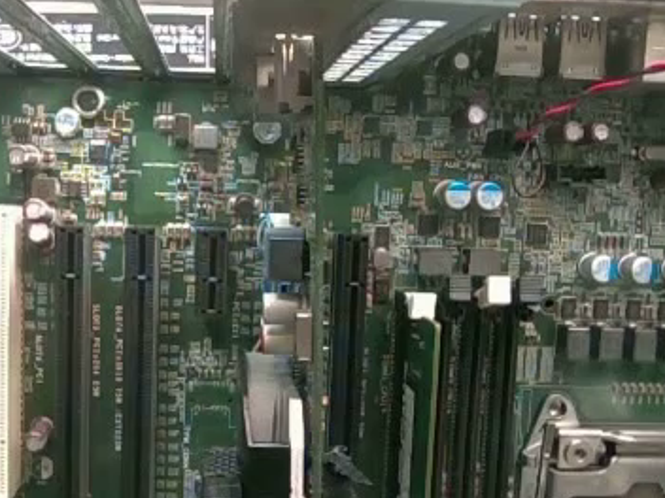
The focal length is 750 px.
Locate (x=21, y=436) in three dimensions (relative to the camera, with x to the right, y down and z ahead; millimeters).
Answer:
(-92, 56, 213)

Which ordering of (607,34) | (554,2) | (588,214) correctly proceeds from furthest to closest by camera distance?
(588,214) → (607,34) → (554,2)

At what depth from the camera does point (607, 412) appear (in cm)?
24.3

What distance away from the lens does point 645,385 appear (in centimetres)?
24.4

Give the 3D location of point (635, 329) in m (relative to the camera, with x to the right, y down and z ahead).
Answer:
(0.092, 0.024, 0.239)

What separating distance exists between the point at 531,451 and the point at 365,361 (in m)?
0.06

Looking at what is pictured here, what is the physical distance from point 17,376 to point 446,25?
15.7cm

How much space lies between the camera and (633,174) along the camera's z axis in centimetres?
23.7

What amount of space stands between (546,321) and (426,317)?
48 millimetres

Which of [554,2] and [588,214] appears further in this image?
[588,214]

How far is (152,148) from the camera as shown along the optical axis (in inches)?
8.48

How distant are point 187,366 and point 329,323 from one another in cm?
4.5

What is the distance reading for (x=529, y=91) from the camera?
0.744 feet

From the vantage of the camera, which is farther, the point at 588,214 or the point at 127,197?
the point at 588,214

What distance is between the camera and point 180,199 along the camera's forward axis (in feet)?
0.71

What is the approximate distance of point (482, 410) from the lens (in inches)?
9.25

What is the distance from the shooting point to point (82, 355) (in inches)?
8.49

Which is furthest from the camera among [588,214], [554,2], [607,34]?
[588,214]

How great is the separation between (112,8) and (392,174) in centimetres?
11.6

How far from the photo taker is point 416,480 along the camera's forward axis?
0.727 ft

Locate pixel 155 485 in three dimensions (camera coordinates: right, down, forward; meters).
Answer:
(-0.054, 0.073, 0.224)

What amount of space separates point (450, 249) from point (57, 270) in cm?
11.7

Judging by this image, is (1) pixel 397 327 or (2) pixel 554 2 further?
(1) pixel 397 327
